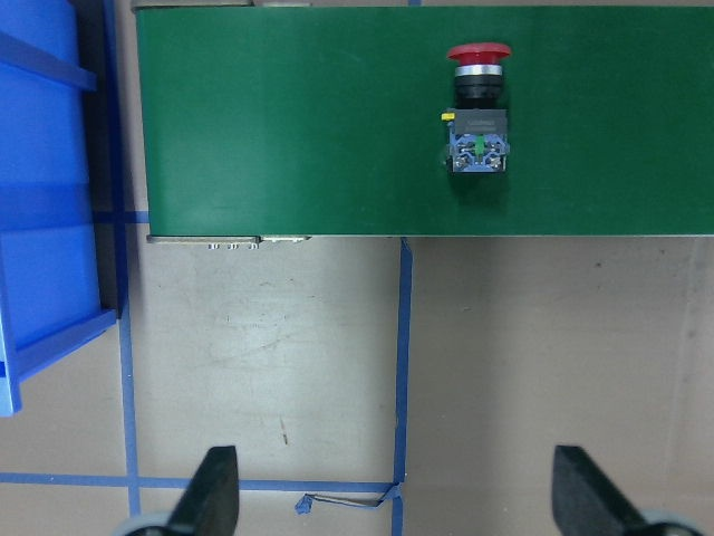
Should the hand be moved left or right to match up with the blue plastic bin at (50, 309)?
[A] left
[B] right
[A] left
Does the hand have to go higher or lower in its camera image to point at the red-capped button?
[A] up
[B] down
[A] up
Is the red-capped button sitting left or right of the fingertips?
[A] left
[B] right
[B] right
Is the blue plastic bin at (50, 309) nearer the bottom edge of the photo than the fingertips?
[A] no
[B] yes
[A] no
